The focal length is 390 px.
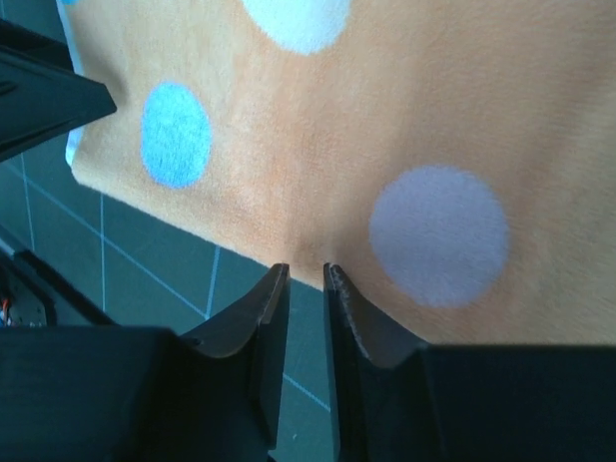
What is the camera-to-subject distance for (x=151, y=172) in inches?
7.45

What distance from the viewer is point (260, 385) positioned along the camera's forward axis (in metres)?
0.07

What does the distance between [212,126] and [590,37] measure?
0.418 feet

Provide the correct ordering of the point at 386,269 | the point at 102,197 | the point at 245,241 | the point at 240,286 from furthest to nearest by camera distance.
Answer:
the point at 102,197 > the point at 240,286 > the point at 245,241 > the point at 386,269

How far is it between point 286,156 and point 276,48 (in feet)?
0.12

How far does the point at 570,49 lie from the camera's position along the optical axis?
93 millimetres

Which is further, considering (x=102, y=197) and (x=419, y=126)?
(x=102, y=197)

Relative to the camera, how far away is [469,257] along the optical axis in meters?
0.12

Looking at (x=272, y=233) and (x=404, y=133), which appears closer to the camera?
(x=404, y=133)

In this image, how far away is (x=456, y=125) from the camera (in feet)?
0.36

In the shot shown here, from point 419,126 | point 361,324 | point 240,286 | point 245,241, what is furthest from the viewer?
point 240,286

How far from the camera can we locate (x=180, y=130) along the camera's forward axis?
17.1 cm

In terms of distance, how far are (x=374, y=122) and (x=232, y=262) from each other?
11.5cm

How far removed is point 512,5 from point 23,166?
35.0 cm

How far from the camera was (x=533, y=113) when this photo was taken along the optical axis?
0.328 feet

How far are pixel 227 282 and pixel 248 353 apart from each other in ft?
0.49

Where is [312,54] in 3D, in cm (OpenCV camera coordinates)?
(0.2, -5.7, 12.6)

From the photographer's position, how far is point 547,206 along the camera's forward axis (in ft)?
0.34

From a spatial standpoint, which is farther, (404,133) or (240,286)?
(240,286)

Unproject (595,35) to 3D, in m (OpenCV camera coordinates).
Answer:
(0.068, -0.046, 0.090)

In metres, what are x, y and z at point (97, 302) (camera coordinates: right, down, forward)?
(-0.169, 0.057, 0.313)

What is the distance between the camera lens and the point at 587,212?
0.10 m
